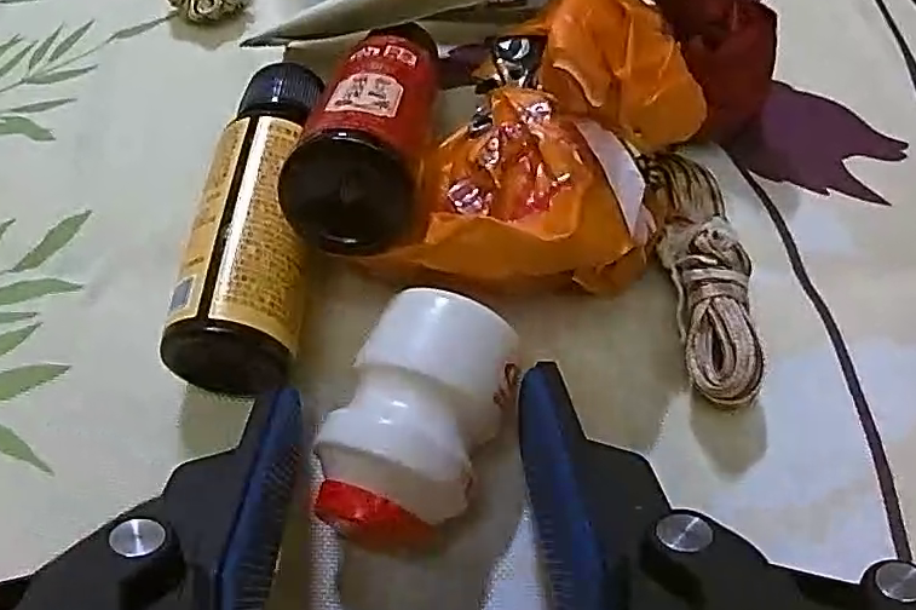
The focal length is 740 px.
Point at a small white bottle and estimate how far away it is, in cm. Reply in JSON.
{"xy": [418, 416], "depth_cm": 10.5}
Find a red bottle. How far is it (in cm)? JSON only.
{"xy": [363, 137], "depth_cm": 11.9}
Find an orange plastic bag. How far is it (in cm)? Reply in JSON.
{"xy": [545, 173], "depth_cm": 12.3}
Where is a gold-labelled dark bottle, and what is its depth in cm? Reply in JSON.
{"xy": [236, 246], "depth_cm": 12.4}
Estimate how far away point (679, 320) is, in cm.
13.4
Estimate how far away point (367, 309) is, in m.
0.142
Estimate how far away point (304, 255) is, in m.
0.133
